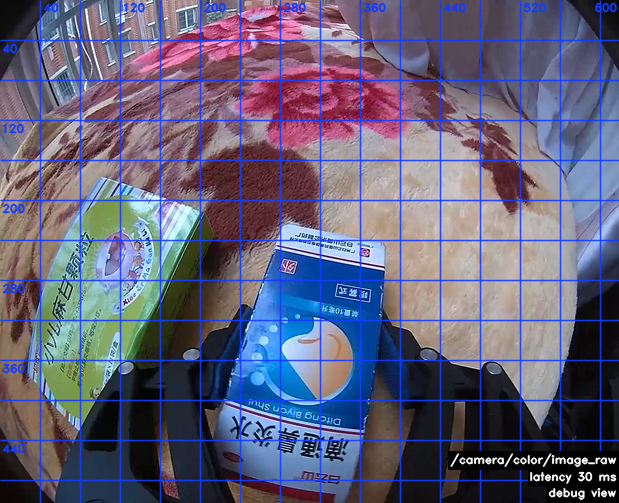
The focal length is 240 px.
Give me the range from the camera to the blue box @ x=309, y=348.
approx. 80 mm
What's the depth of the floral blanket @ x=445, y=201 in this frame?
approx. 156 mm
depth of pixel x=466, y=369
approx. 67 mm
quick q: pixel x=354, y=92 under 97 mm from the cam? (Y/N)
N
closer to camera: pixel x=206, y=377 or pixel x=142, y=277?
pixel x=206, y=377
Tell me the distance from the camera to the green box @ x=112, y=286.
approx. 82 mm
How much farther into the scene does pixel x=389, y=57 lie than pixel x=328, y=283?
approx. 199 mm
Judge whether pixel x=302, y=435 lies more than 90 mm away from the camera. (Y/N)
N
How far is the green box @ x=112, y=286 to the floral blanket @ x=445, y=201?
approx. 214 mm
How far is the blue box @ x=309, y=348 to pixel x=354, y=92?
approx. 263 mm
